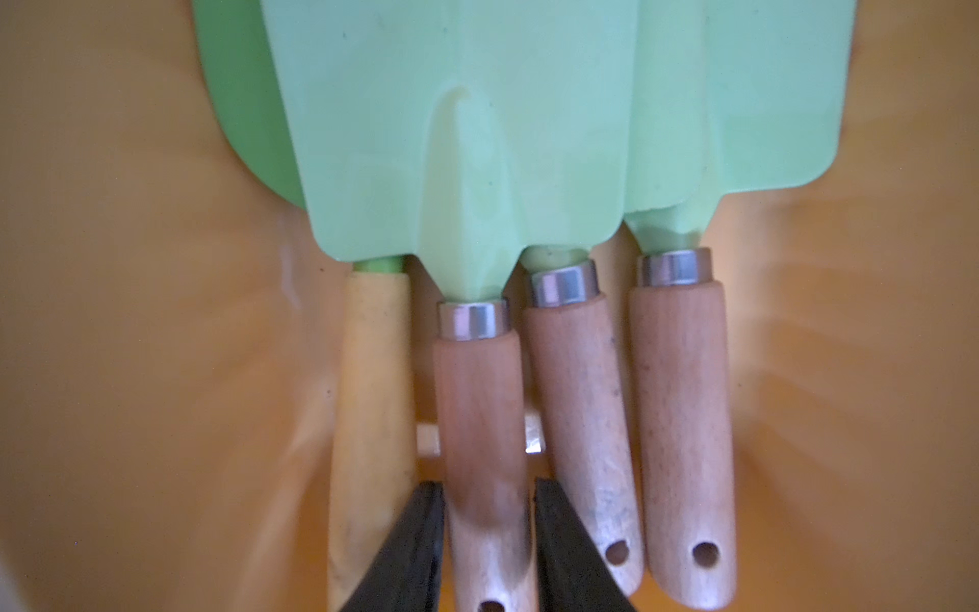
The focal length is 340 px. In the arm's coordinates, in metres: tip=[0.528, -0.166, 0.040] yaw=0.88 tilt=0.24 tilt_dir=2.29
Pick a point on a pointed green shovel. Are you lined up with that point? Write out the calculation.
Pointed green shovel: at (742, 77)
Spot straight below the gripper: (487, 498)
Error right in the image ≈ 0.059 m
Error up in the image ≈ 0.101 m
Image right, in the arm's axes = (cos(yaw), sin(yaw)) = (cos(0.88), sin(0.88)) = (0.637, 0.771)
Image up, in the arm's axes = (-sin(yaw), cos(yaw)) = (-0.771, 0.637)
Move = error right × image right + error up × image up = 0.059 × (0.637, 0.771) + 0.101 × (-0.771, 0.637) = (-0.040, 0.110) m
Goal = tip + move = (0.528, -0.166) + (-0.040, 0.110) = (0.488, -0.056) m
Distance to move = √((-0.040)² + 0.110²) = 0.117 m
Lined up (within 0.02 m)? 0.117 ≥ 0.02, so no
